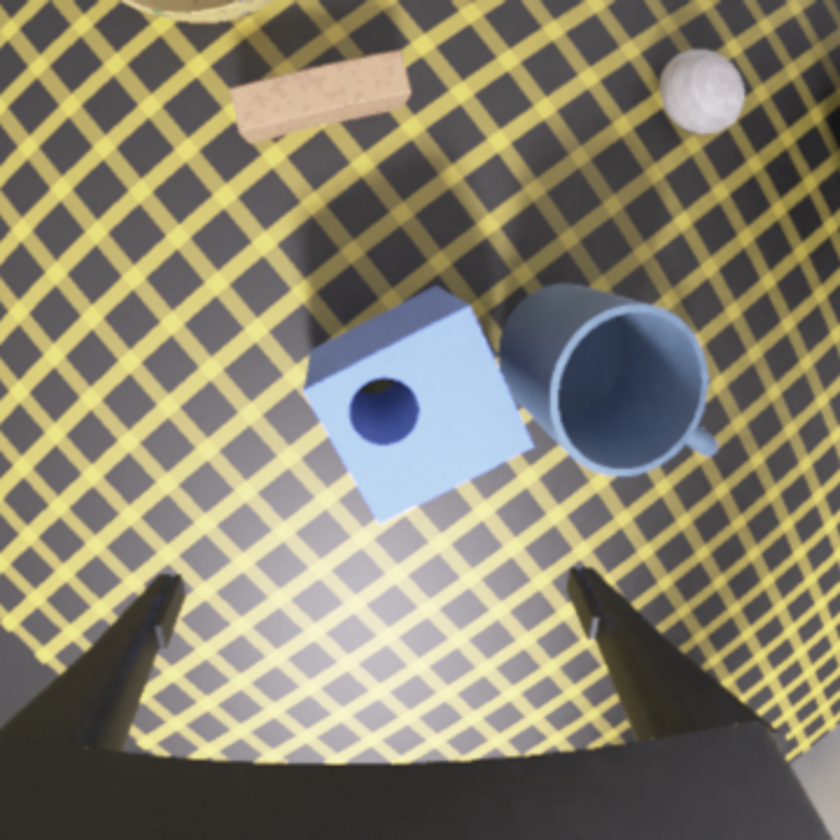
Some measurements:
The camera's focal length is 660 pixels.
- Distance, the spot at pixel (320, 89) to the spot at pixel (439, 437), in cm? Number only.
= 15
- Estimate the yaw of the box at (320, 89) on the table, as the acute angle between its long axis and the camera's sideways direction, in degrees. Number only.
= 12
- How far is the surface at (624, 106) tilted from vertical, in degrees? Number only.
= 90
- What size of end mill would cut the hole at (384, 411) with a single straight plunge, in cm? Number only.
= 3
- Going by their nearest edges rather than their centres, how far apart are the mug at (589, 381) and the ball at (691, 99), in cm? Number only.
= 9
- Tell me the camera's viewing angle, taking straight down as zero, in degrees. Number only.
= 18
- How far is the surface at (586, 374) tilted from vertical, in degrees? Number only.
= 90
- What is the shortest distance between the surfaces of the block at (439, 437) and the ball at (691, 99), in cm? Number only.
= 14
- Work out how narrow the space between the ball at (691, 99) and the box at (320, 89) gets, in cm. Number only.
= 13
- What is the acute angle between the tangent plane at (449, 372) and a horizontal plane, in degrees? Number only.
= 0
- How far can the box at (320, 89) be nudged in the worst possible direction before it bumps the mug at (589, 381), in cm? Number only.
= 11
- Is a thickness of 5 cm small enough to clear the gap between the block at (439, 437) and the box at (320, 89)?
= yes
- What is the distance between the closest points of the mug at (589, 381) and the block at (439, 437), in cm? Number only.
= 1
